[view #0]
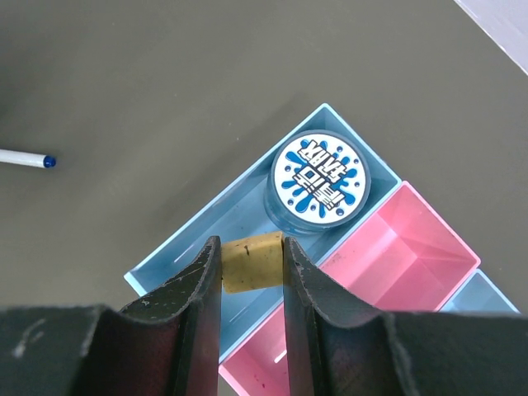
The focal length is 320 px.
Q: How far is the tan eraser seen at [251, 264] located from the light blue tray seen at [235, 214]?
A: around 0.128 metres
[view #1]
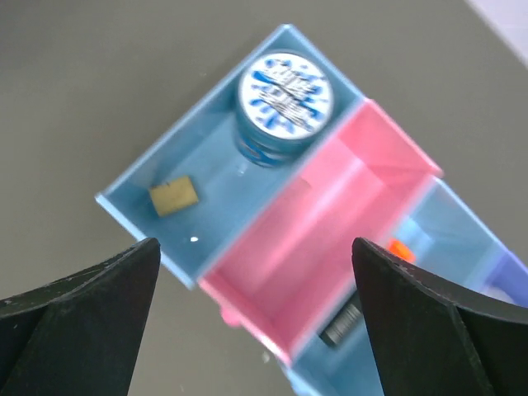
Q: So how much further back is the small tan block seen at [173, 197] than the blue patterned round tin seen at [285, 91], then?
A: around 0.039 metres
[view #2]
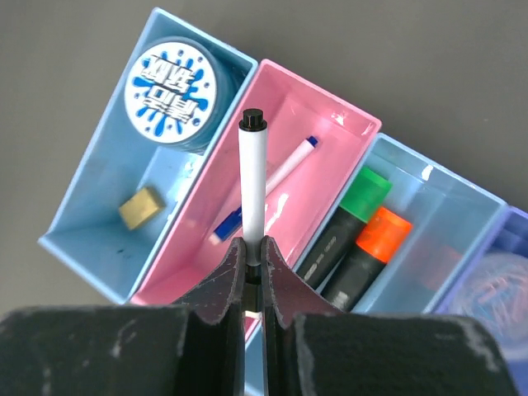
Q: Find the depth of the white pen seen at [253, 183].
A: around 0.119 metres
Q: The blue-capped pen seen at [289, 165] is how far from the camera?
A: around 0.243 metres
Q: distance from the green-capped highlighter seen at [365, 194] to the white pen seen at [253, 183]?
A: around 0.127 metres
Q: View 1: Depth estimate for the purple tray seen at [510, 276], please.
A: around 0.242 metres
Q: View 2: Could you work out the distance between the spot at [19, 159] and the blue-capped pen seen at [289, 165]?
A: around 0.252 metres
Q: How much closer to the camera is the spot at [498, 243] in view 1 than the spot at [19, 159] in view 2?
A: 0.066 metres
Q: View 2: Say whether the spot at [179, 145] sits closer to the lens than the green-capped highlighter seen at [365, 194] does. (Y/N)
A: Y
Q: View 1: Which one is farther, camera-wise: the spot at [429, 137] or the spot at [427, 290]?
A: the spot at [429, 137]
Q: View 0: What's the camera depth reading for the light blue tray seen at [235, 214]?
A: around 0.267 metres
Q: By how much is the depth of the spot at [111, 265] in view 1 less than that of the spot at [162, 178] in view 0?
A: 0.160 metres
